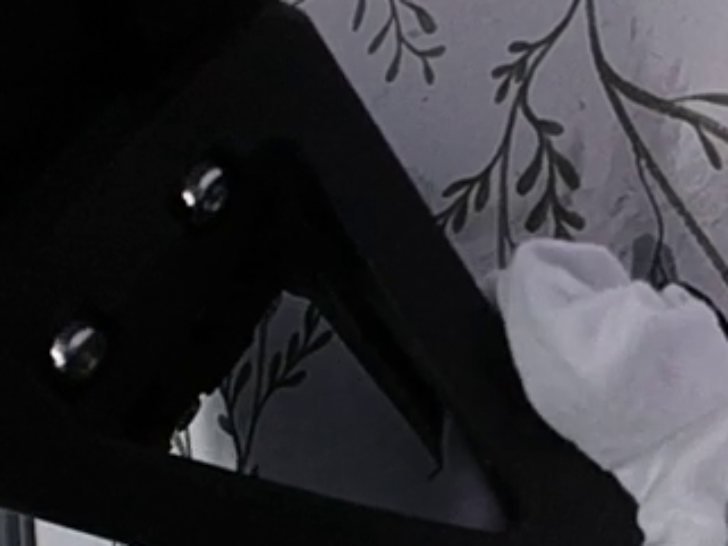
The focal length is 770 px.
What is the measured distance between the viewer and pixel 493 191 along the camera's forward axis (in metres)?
0.129

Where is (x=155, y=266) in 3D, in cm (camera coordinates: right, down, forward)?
(-2.1, -0.1, 7.5)

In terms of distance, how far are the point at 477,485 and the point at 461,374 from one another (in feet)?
0.045

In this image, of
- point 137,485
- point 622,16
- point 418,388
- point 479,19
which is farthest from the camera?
point 479,19

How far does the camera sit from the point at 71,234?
2.76 inches

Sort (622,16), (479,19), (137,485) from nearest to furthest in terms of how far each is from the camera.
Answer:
1. (137,485)
2. (622,16)
3. (479,19)

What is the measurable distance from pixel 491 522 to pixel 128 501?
0.040 meters

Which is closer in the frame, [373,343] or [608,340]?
[608,340]

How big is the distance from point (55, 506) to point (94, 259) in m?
0.023

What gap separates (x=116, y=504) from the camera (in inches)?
2.63

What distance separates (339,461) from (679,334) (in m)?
0.070

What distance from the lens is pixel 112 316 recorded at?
72mm

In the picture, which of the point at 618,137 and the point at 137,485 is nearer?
the point at 137,485

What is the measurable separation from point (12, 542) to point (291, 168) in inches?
8.05

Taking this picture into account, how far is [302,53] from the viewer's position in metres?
0.082

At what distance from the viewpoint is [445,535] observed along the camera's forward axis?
7.4cm

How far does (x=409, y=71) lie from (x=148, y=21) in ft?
0.286

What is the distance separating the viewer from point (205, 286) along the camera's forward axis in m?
0.086

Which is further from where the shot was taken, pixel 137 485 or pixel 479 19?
pixel 479 19

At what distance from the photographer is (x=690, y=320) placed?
0.082 m

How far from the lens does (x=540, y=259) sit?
8.4 cm

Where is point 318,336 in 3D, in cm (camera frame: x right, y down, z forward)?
(-0.8, 1.2, 14.4)

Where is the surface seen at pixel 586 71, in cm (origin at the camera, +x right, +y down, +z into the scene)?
(3.7, -3.5, 12.5)
